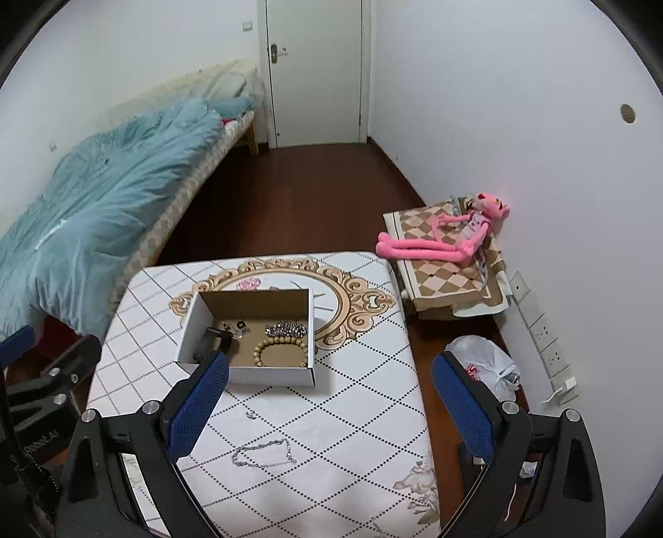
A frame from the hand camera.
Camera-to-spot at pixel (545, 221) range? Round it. 51 cm
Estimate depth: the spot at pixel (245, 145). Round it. 208 cm
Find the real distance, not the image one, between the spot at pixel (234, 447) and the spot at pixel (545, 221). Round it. 85 cm
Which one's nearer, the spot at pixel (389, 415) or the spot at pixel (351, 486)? the spot at pixel (351, 486)
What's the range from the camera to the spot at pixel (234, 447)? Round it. 27 cm
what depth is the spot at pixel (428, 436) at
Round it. 28 cm
